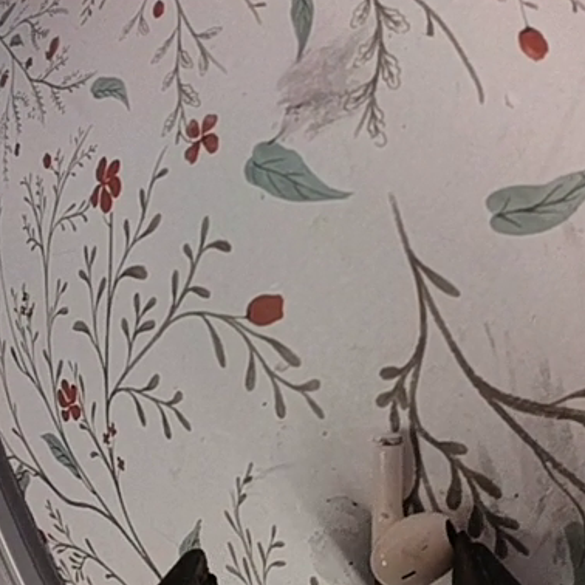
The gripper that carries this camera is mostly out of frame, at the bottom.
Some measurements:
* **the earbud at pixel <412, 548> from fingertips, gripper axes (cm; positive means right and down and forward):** 1.5, -0.4, 0.2
